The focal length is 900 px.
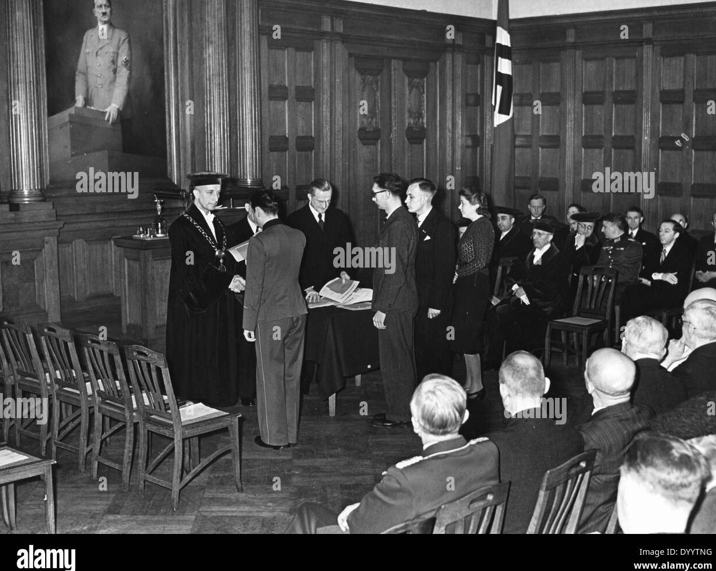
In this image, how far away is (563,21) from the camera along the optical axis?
11.1m

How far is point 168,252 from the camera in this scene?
7844 mm

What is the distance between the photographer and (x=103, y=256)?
851 cm

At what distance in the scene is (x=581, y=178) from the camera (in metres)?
11.3

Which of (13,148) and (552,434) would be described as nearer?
(552,434)

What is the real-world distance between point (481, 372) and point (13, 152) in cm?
440

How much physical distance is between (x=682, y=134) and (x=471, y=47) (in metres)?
2.82

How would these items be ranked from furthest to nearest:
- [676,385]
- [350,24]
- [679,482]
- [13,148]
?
1. [350,24]
2. [13,148]
3. [676,385]
4. [679,482]

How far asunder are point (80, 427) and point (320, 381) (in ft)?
5.43

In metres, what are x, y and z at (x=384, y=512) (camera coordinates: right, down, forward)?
(0.09, 0.78, 3.09)

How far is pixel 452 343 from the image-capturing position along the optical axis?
6.72 m

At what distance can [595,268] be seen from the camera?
27.3 feet

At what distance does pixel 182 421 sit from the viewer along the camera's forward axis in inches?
196

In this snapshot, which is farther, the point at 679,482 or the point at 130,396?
the point at 130,396

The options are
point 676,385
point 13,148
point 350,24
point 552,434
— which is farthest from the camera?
point 350,24

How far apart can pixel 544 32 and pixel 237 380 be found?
697cm

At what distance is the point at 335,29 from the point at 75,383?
19.9ft

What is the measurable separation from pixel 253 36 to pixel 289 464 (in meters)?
5.30

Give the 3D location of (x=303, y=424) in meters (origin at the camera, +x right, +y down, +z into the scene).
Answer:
(-0.39, 1.00, 6.44)

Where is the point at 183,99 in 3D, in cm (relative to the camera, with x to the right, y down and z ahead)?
(-176, -188, 906)

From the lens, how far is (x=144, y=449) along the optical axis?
201 inches

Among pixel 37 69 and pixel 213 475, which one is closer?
pixel 213 475

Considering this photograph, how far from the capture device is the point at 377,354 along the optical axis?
6.60m
